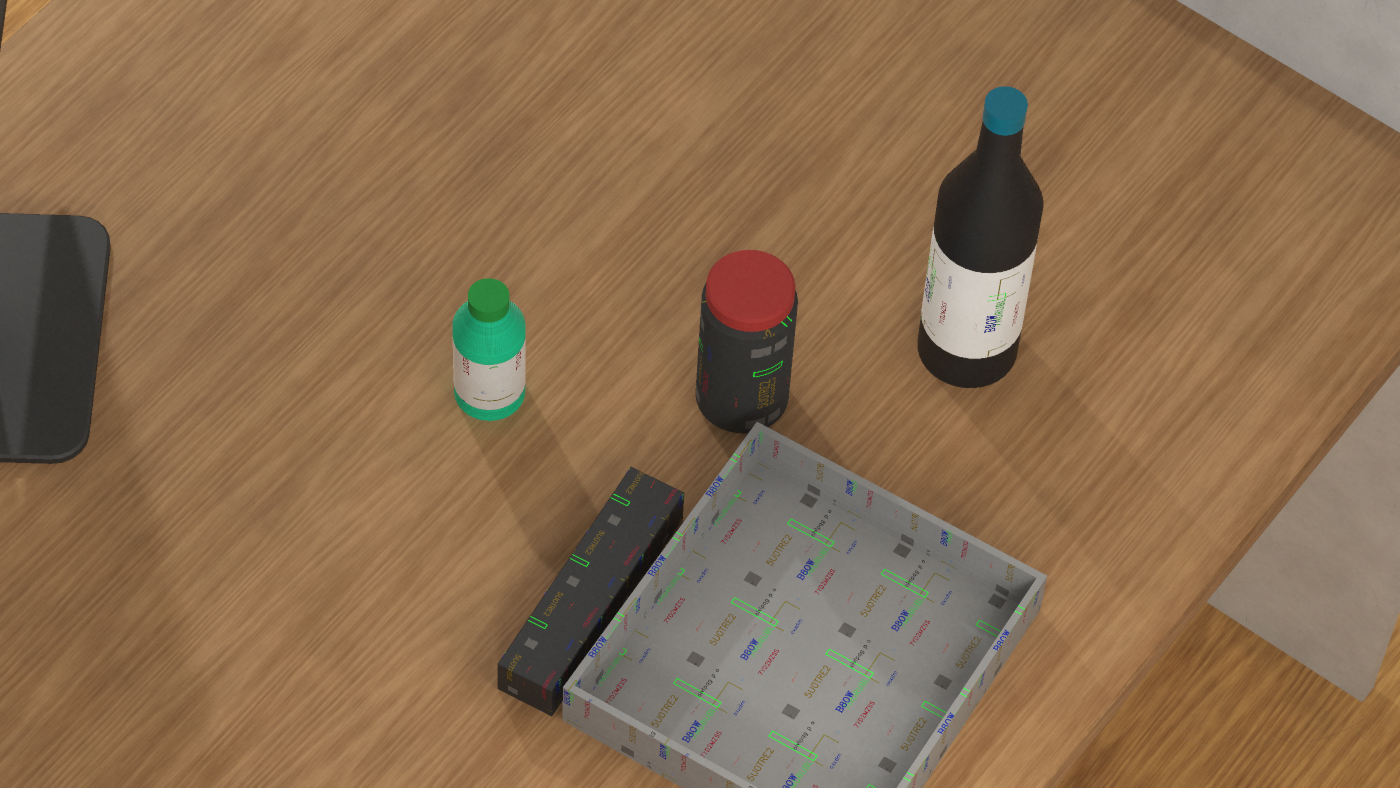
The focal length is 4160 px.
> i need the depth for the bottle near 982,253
2.97 metres.
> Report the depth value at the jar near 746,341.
2.98 metres.
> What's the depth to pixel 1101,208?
3.21 metres.
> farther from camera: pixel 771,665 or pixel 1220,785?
Pixel 1220,785.
